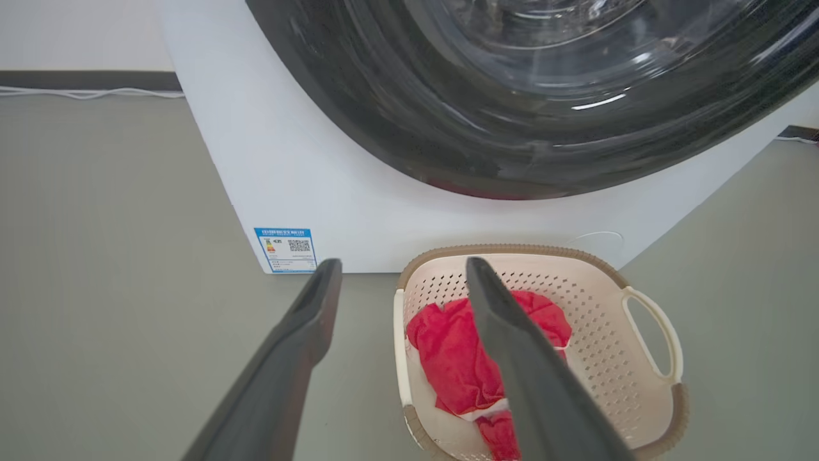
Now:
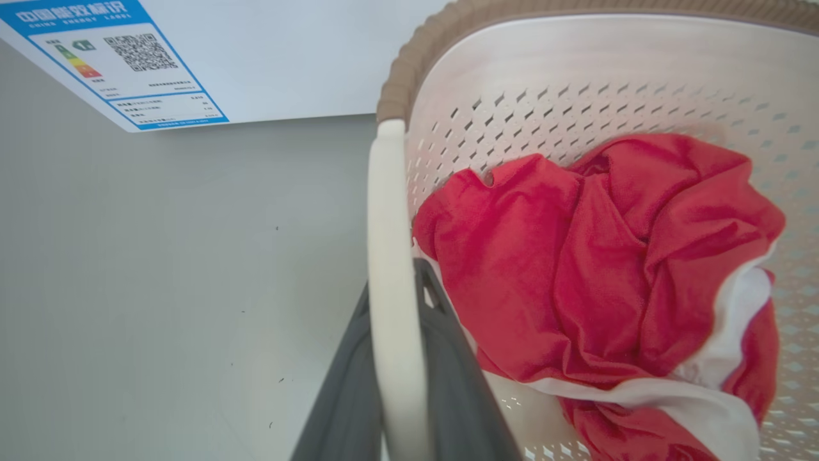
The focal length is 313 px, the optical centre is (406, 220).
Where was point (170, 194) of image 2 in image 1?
[275, 305]
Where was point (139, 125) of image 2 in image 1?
[274, 270]
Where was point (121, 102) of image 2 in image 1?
[274, 260]
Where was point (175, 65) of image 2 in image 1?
[309, 250]
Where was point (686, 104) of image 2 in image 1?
[524, 275]
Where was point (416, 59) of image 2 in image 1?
[408, 265]
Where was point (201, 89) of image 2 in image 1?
[314, 259]
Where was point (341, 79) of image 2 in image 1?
[376, 257]
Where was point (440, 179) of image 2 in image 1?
[420, 307]
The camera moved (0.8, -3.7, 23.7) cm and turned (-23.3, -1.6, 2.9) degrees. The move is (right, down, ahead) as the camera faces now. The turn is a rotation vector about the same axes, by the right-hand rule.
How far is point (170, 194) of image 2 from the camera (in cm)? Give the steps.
In image 1: (275, 305)
Lens distortion: small
With the camera's turn undone = (275, 305) rotated by (23.3, 1.6, -2.9) degrees = (290, 181)
Disparity in x = 290 - 170 = 120 px
Pixels from centre = 290 - 406 = -116 px
Depth = (focal length · move right - pixels from centre · move ahead) / disparity = (313 · 0.8 - (-116) · 23.7) / 120 = (250.4 - (-2749.2)) / 120 = 2999.6 / 120 = 25.0 cm
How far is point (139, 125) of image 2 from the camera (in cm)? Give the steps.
In image 1: (274, 270)
Lens distortion: small
With the camera's turn undone = (274, 270) rotated by (23.3, 1.6, -2.9) degrees = (282, 147)
Disparity in x = 282 - 139 = 143 px
Pixels from centre = 282 - 406 = -124 px
Depth = (focal length · move right - pixels from centre · move ahead) / disparity = (313 · 0.8 - (-124) · 23.7) / 143 = (250.4 - (-2938.8)) / 143 = 3189.2 / 143 = 22.3 cm
